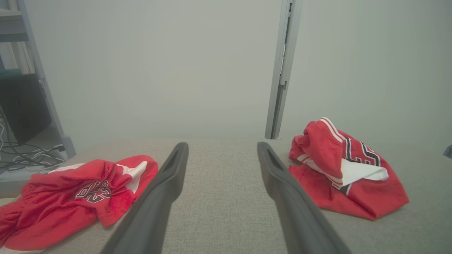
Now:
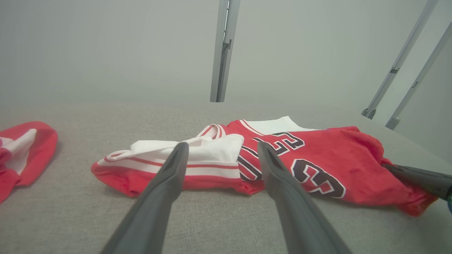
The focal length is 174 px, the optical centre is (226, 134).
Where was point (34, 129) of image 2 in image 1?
[146, 162]
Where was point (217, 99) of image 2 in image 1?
[272, 136]
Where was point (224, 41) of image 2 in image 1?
[280, 83]
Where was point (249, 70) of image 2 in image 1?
[305, 107]
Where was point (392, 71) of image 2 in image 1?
out of view
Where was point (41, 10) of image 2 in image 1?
[142, 70]
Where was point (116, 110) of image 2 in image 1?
[193, 147]
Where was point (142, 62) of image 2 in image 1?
[209, 104]
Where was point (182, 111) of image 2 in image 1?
[244, 148]
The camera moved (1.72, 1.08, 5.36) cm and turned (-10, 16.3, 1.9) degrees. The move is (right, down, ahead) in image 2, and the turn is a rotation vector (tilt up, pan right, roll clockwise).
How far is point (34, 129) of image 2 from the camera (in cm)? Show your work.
Same point in image 1: (146, 162)
Lens distortion: too large to triangulate
Depth ~ 19.9 cm
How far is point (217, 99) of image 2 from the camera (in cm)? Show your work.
Same point in image 1: (272, 136)
Lens distortion: small
Without the rotation = (272, 136) rotated by (10, -16.3, -1.9) degrees = (221, 105)
Parallax in y = 105 - 99 = 6 px, too small to triangulate
Depth ~ 77.8 cm
